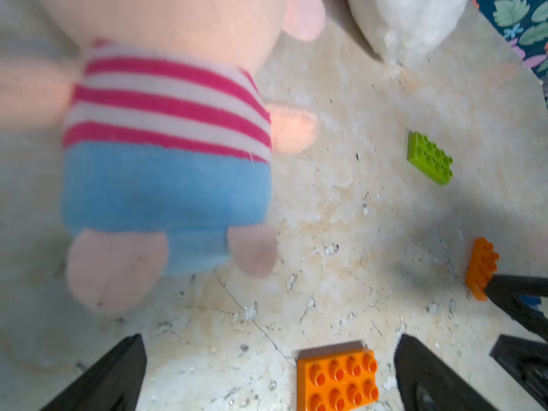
Input: To get the green brick at column 426, row 156 out of the picture by the longest sideways route, do I slide it left or right?
Output: left
Input: Seen from the wrist camera, should the robot steer its gripper left or right to approach the orange brick at column 336, row 378?
Output: right
Input: On the horizontal interval spanning the centers of the orange brick at column 336, row 378 and the green brick at column 426, row 156, which end, left or right, is the orange brick at column 336, row 378 at?
Output: left
Input: If the photo is revealed on screen with an upward wipe, which of the green brick at column 426, row 156 or the orange brick at column 336, row 378 shows up first?
Output: the orange brick
Input: By the rule that equal-sized things look smaller with distance, which of two equal-sized objects at these positions would seem largest, the green brick at column 426, row 156 or the orange brick at column 336, row 378?
Output: the orange brick
